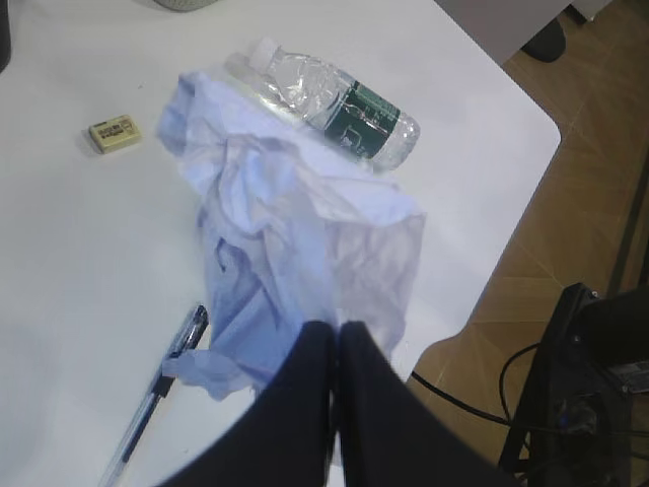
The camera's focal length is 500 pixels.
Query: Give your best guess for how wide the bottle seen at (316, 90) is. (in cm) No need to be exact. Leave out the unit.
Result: 6
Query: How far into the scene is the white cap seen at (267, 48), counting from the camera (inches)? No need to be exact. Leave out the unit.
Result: 19
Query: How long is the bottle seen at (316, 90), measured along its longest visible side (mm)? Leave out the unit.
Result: 182
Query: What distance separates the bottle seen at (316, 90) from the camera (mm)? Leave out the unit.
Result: 483
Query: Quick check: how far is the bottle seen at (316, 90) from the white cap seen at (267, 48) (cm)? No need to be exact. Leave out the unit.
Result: 6
